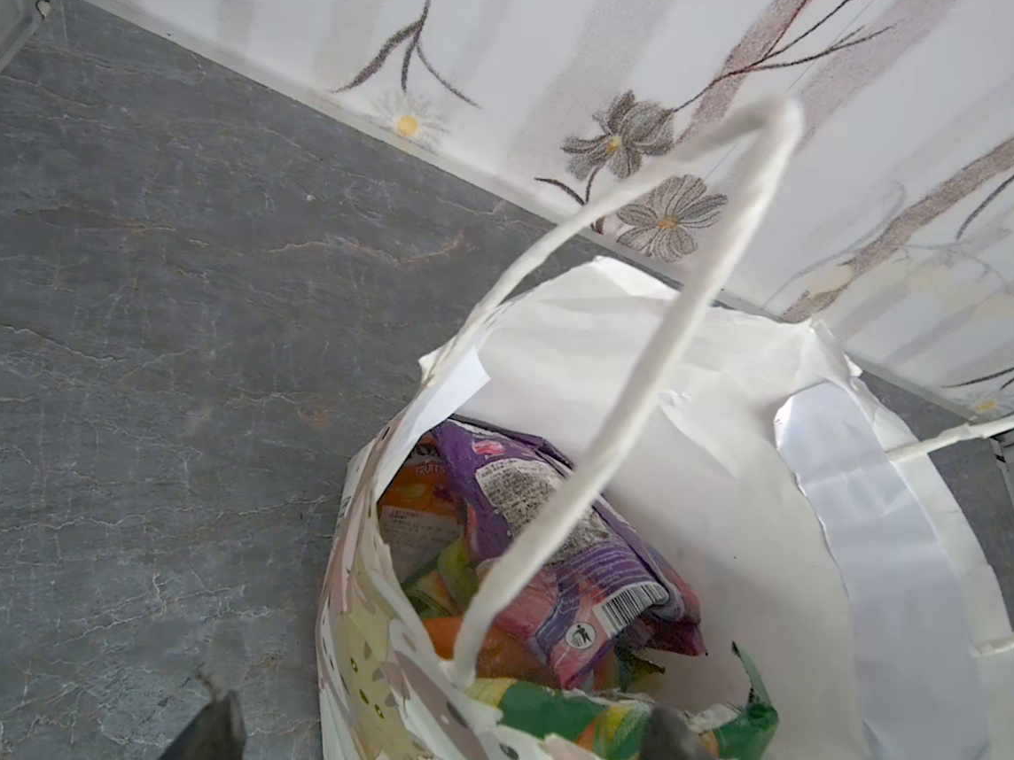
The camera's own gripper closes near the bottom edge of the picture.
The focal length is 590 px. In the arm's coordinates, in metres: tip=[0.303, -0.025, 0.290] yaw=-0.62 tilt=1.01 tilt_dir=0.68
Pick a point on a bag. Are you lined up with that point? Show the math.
Bag: pixel (892, 680)
Where the gripper would land if lowered straight down: (230, 730)
Error right in the image ~ 0.212 m
Error up in the image ~ 0.014 m
Image right, in the arm's axes = (cos(yaw), sin(yaw)) = (cos(-0.62), sin(-0.62)) = (0.814, -0.581)
Image up, in the arm's axes = (-sin(yaw), cos(yaw)) = (0.581, 0.814)
Move = error right * image right + error up * image up = 0.212 * (0.814, -0.581) + 0.014 * (0.581, 0.814) = (0.181, -0.112) m
New position = tip + move = (0.303, -0.025) + (0.181, -0.112) = (0.484, -0.137) m
Distance to move = sqrt(0.181**2 + (-0.112)**2) = 0.213 m
Lined up (within 0.02 m)? 0.213 >= 0.02, so no
